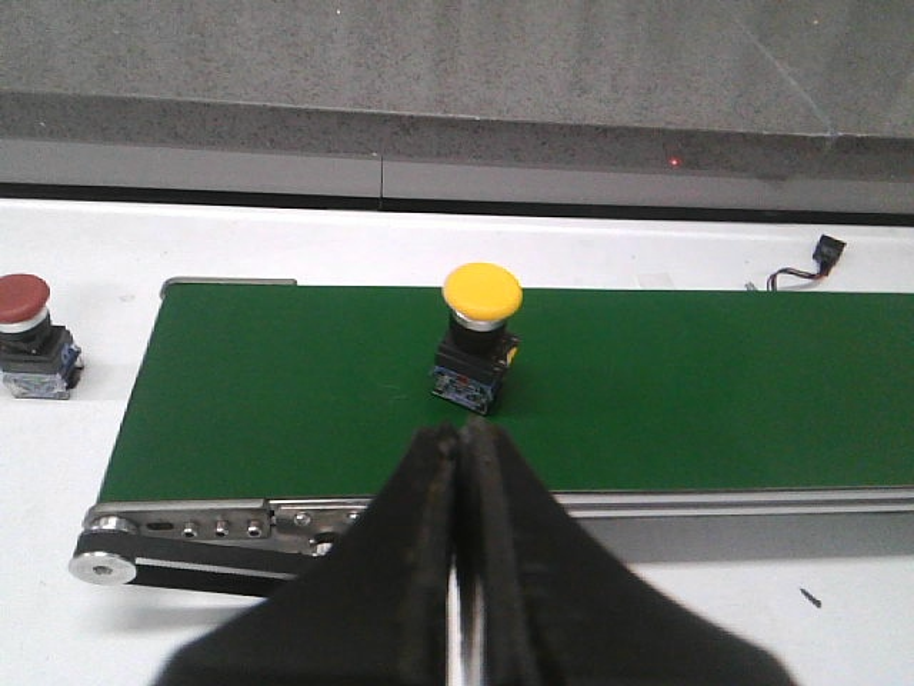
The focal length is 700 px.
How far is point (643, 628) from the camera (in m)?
0.063
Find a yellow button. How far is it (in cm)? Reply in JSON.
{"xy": [483, 292], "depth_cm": 33.2}
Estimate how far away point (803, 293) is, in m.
0.469
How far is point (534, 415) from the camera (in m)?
0.376
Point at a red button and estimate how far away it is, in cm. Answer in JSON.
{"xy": [23, 292], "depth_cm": 40.1}
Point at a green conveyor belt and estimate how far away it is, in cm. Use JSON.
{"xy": [277, 392], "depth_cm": 37.3}
